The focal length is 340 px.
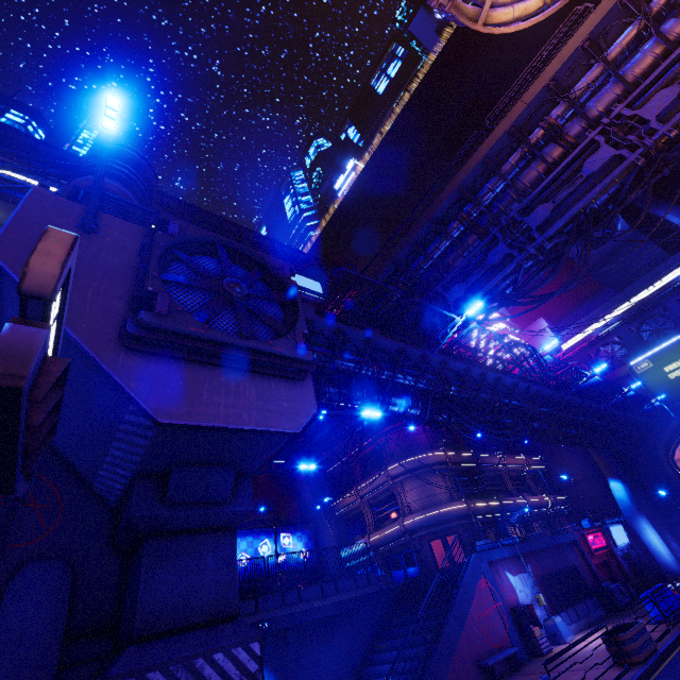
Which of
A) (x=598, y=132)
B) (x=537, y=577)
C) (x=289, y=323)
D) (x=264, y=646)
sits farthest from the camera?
(x=537, y=577)

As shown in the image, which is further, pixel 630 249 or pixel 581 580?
pixel 630 249

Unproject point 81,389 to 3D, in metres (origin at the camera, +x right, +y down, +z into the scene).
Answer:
(-5.70, 1.09, 7.49)

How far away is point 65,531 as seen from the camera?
859cm

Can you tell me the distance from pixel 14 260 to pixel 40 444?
15.7ft

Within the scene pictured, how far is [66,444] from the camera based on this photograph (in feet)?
29.6

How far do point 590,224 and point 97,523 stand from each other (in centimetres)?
2013

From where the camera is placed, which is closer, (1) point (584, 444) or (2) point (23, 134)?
(1) point (584, 444)

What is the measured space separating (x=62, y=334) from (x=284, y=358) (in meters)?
4.67

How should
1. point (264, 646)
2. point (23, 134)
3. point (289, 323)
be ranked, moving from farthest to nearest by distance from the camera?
point (23, 134) → point (264, 646) → point (289, 323)

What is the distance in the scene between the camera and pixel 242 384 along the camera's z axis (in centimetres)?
827

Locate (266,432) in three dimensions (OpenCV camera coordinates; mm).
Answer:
(-1719, 2164, 7914)

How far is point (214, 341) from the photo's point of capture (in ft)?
24.6

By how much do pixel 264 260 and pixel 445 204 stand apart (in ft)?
37.6

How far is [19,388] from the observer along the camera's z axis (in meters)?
2.91

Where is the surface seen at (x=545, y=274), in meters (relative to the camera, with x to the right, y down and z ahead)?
(35.70, -11.35, 59.03)

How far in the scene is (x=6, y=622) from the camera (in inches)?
261

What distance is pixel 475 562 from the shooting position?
18578 mm

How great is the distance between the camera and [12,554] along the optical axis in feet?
25.8

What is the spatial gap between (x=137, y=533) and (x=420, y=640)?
1601cm

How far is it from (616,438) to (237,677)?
38.6m

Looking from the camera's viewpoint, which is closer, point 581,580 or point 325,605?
point 325,605

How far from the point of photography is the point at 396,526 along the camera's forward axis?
29766mm
